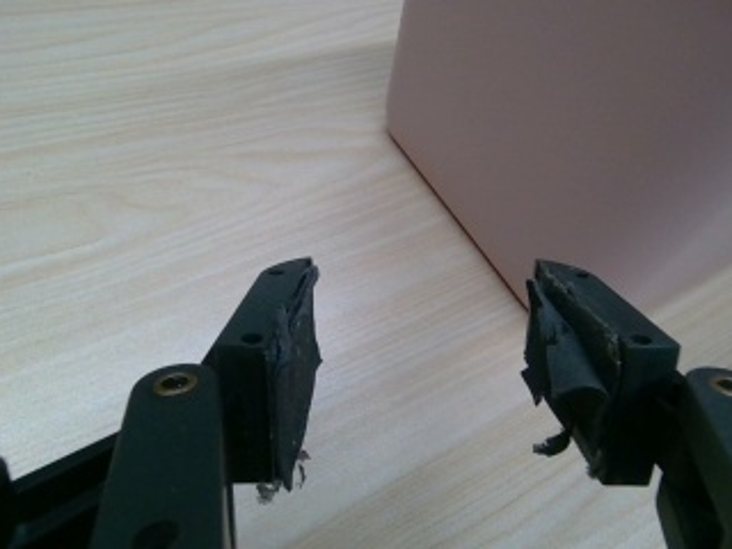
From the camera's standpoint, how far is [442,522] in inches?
5.54

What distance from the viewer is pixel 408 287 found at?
0.19 metres

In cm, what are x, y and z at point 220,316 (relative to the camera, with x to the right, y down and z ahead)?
(-5.0, 1.5, 17.2)

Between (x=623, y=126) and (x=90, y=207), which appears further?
(x=90, y=207)

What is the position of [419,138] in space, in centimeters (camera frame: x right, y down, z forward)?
(2.4, -6.0, 22.0)

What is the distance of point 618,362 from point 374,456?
0.313 ft

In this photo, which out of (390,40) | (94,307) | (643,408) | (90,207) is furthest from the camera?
(390,40)

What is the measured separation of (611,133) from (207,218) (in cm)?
14.6

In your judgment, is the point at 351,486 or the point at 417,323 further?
the point at 417,323

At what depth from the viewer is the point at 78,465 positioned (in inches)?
2.61

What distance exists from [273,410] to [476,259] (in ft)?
0.47

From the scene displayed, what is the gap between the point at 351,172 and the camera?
22.6 cm

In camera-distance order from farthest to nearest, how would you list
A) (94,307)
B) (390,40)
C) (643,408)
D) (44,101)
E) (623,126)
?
(390,40), (44,101), (94,307), (623,126), (643,408)

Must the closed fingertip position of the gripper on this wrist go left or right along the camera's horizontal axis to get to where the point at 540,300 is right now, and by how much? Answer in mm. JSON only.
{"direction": "right", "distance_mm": 22}

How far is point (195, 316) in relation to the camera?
17.0 centimetres

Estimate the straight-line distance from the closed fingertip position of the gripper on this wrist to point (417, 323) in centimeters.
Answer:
6.9

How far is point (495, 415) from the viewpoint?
6.43 inches

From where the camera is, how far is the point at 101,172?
205 mm

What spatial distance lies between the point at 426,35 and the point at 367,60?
102 millimetres

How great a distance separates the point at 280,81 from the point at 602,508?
23.9 centimetres

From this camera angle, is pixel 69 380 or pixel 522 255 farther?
pixel 522 255

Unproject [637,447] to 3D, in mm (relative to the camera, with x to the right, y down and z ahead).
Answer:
(41, 26, 73)

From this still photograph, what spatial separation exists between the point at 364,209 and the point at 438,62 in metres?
0.07

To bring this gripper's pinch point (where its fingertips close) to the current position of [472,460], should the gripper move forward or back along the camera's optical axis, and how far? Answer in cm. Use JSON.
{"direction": "forward", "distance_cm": 4.0}

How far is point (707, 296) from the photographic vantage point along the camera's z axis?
20.8 cm

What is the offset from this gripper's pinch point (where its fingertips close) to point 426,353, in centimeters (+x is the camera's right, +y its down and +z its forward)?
(0.8, 2.0, 6.1)

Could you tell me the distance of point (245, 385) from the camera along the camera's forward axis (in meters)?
0.07
